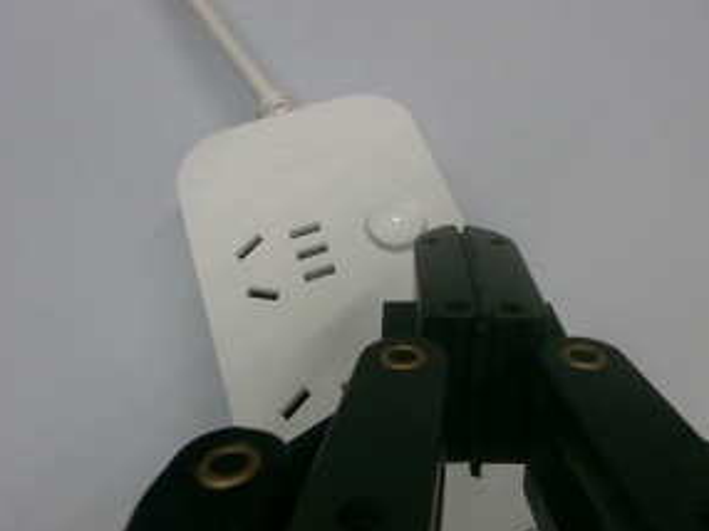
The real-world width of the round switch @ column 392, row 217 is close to 0.015 m.
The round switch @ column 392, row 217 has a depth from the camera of 0.140 m.
